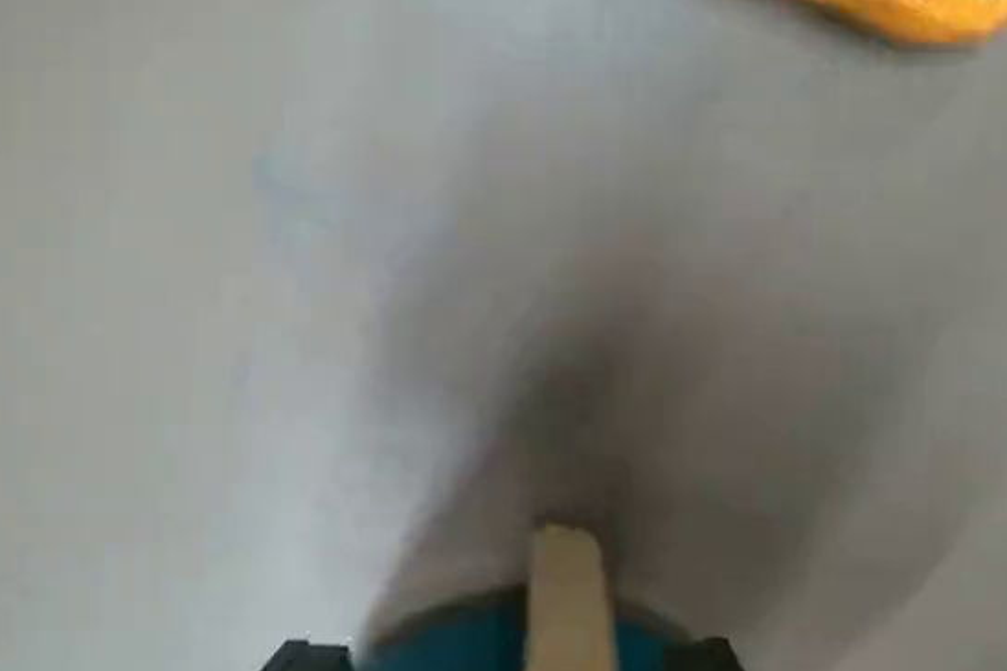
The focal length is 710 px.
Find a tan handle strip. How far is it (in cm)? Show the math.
Position in the image: (563, 655)
Endpoints: (525, 653), (616, 657)
Size in pixels = √((616 - 525)² + (657 - 653)²) = 91 px
True size ≈ 3.5 cm
Depth = focal length × true size / size in pixels = 710 × 3.5 / 91 = 27.3 cm
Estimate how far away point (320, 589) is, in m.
0.362
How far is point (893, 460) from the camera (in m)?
0.333
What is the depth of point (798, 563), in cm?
36.1
